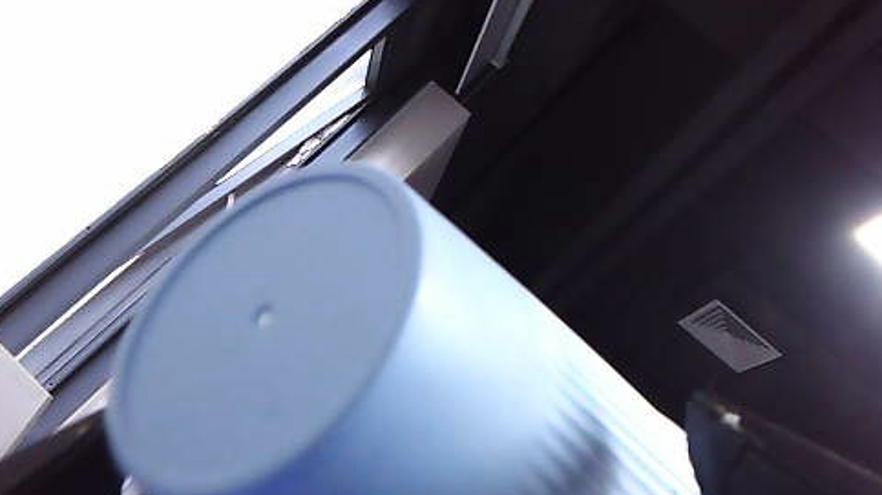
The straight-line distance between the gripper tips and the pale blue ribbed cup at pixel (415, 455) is 3.6 cm.
